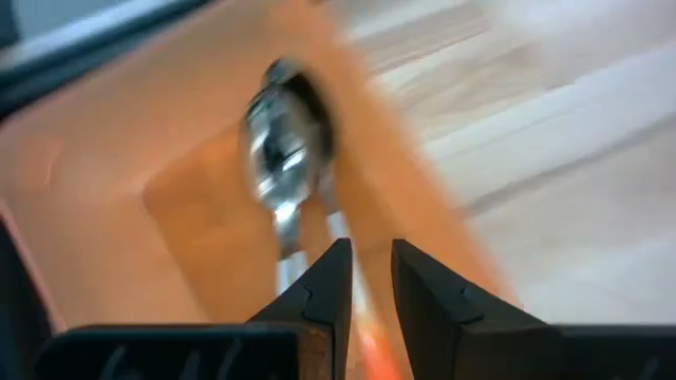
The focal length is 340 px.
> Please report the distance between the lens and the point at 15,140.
Roughly 18.4 cm
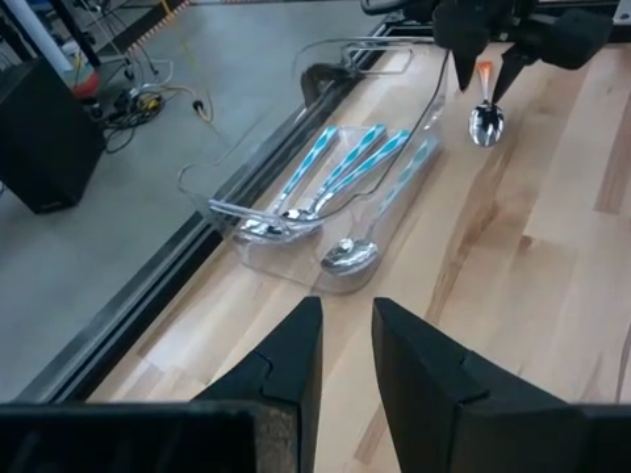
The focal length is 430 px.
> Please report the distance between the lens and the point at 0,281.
Roughly 196.5 cm
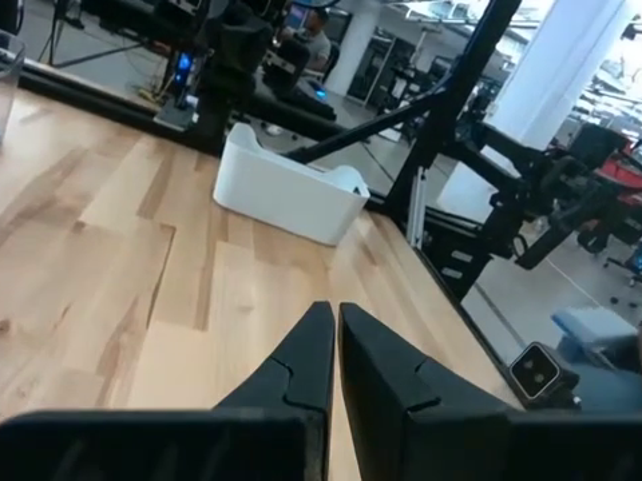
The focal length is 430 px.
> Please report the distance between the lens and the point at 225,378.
Roughly 30.3 cm
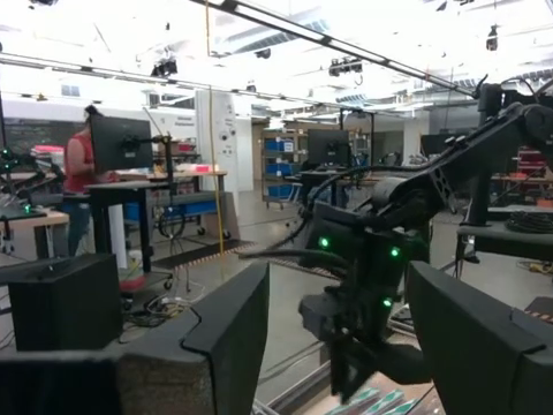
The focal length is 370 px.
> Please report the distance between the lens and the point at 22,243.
Roughly 293.5 cm
